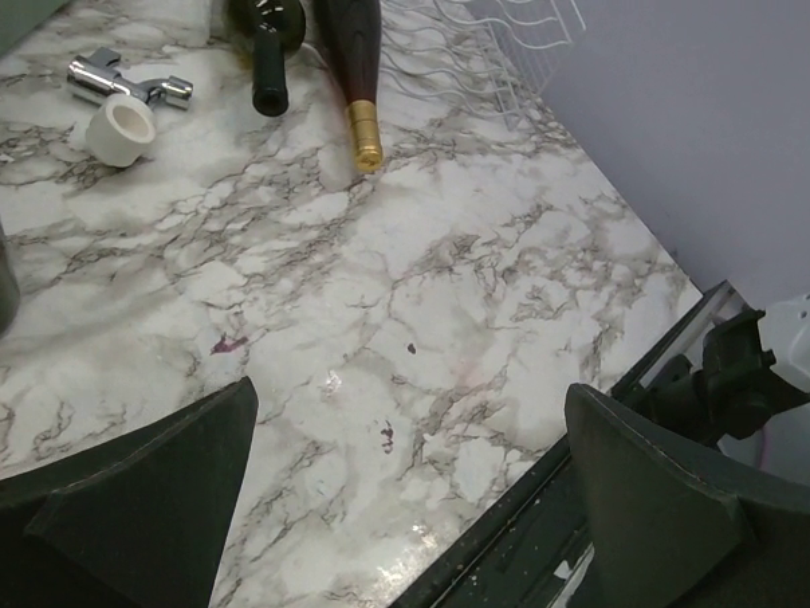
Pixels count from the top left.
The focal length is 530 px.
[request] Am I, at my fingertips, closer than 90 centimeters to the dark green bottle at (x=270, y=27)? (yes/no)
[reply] yes
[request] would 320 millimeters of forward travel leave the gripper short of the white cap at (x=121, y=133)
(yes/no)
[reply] no
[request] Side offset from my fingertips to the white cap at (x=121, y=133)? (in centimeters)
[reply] left: 20.3
